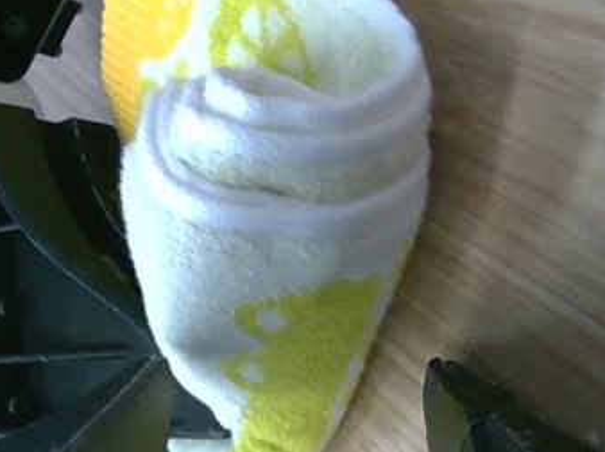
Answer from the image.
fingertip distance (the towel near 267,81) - 0.06 metres
